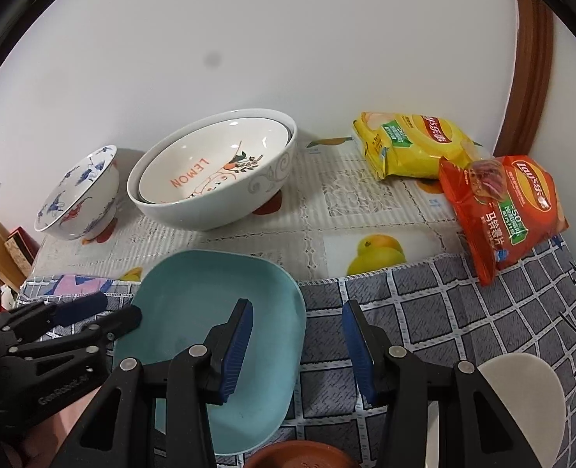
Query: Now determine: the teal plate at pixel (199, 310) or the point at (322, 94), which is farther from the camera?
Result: the point at (322, 94)
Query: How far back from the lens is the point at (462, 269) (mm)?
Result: 168 millimeters
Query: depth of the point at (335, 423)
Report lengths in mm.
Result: 116 millimeters
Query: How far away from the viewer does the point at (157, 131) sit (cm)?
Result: 31.2 centimeters
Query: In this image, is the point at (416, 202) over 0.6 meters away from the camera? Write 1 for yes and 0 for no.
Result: 0
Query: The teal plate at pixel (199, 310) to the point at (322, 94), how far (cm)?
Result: 31.1 centimeters
